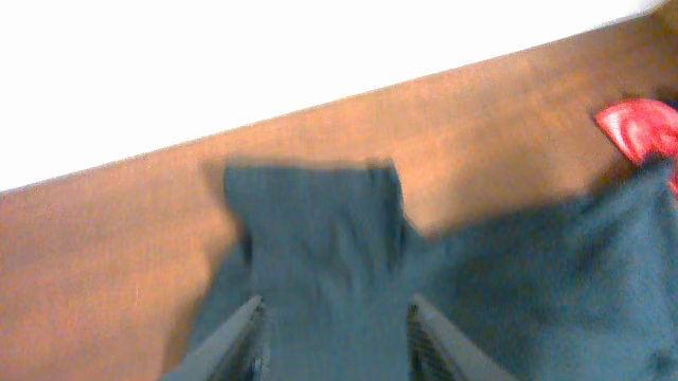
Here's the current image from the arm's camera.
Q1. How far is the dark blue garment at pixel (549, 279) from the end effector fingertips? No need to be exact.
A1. 39 cm

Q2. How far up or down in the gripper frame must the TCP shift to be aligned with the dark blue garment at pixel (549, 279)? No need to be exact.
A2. 19 cm down

